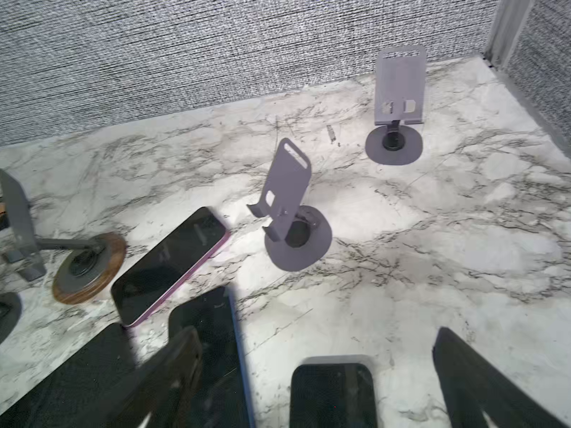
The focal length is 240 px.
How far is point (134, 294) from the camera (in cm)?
29.5
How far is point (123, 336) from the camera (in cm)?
26.7
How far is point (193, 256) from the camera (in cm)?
31.0
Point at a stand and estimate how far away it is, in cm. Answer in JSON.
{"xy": [298, 238], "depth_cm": 29.7}
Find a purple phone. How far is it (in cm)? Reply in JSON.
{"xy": [153, 278], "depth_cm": 30.3}
